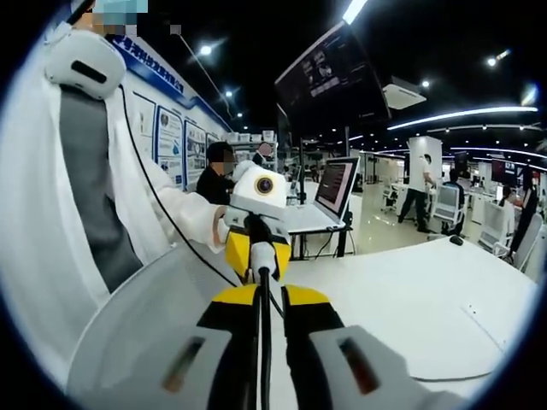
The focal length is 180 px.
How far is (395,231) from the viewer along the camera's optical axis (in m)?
2.634

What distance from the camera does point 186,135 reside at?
2362 millimetres

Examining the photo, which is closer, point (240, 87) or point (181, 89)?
point (181, 89)

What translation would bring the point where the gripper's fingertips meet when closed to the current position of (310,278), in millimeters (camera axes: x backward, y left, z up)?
(-406, -115, -175)

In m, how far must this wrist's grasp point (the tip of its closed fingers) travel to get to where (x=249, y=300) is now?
0.041

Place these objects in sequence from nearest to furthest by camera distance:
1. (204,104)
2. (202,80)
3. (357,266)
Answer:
1. (357,266)
2. (202,80)
3. (204,104)

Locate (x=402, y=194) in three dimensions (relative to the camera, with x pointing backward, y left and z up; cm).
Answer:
(-306.9, -272.6, 22.4)

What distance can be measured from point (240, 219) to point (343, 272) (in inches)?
18.83

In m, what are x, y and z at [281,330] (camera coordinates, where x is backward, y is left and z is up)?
(-0.332, -0.018, -0.281)

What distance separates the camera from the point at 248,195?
22.5 cm

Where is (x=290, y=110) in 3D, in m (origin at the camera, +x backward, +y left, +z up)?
(-0.832, -0.086, 0.485)

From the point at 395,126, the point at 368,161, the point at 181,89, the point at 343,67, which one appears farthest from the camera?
the point at 368,161

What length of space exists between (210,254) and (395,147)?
6.249m

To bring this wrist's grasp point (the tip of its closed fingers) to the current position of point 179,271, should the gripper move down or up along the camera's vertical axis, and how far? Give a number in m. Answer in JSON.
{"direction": "down", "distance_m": 0.043}

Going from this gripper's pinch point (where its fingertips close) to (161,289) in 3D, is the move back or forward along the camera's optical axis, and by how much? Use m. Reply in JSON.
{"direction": "forward", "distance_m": 0.069}

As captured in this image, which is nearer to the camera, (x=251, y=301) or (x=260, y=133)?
(x=251, y=301)

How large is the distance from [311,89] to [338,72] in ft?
0.586

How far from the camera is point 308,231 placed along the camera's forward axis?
586 millimetres

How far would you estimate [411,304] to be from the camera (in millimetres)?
327

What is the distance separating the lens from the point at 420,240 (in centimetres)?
217.0

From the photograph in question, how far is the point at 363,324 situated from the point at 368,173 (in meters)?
5.707

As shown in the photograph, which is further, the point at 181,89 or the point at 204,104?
the point at 204,104

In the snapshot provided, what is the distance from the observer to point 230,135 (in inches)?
176.62

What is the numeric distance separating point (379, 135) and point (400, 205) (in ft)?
9.197

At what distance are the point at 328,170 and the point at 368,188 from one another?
5162 mm

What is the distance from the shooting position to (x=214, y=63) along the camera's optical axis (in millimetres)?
2148

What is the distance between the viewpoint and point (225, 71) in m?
2.432
